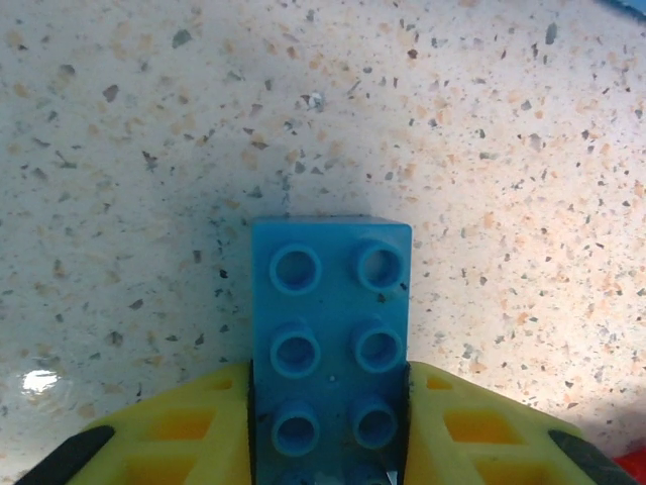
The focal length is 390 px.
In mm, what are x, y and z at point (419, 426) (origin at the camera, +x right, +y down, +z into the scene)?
(16, 30, 63)

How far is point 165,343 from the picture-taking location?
0.091 metres

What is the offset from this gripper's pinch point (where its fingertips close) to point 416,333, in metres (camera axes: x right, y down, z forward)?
(0.024, -0.009, 0.013)

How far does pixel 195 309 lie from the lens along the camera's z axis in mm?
92

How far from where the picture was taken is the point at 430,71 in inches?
3.86

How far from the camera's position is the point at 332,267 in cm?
7.7

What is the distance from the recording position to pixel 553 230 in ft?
0.371

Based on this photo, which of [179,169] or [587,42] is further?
[587,42]

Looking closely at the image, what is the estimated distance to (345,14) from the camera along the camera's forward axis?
0.091 metres

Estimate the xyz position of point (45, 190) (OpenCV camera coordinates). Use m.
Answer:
(-0.058, -0.011, 0.081)

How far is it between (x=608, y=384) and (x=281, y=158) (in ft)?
0.412

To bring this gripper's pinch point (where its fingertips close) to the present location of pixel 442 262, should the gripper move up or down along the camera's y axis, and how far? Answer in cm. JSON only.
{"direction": "up", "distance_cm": 2.9}

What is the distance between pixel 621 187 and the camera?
117 millimetres

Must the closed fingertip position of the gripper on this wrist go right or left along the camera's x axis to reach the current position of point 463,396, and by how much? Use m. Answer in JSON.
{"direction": "right", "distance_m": 0.025}

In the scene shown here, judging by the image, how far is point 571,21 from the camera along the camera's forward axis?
0.106 metres

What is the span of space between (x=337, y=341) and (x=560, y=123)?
8.8cm

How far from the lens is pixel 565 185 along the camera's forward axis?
112 mm

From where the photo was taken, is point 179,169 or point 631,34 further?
point 631,34

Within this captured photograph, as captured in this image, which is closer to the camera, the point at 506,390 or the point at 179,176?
the point at 179,176

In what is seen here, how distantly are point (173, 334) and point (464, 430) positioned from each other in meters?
0.065

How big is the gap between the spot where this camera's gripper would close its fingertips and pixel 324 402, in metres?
0.013

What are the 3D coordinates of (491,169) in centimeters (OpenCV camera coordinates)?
(4.5, -2.0, 10.6)

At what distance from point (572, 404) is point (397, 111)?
10.7cm

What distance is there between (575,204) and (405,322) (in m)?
0.071

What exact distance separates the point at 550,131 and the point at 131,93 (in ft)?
0.352
